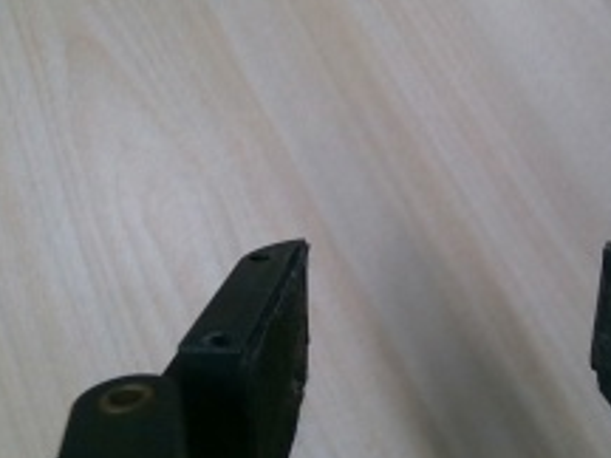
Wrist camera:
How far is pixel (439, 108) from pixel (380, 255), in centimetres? 3.9
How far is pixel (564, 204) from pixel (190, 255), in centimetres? 9.1
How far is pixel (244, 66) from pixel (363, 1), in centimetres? 3.5
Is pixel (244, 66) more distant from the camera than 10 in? No
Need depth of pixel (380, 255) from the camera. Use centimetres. 14.5
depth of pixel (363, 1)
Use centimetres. 16.0
